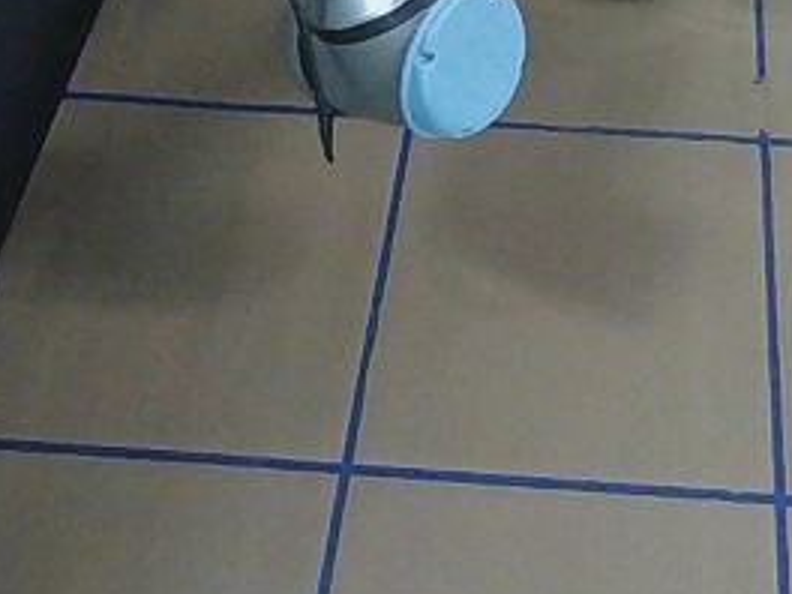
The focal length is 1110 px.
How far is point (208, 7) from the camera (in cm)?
134.9
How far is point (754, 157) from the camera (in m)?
1.222
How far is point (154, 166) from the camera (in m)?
1.217
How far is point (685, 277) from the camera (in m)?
1.139
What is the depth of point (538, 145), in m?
1.233
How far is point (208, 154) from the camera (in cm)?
122.6
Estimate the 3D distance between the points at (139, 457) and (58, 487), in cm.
7.3
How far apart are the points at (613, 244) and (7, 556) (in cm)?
63.0
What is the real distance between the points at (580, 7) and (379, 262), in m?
0.413
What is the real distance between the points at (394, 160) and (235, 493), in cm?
38.8
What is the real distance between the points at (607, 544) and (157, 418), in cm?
43.9
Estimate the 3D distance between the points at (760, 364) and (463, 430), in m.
0.295
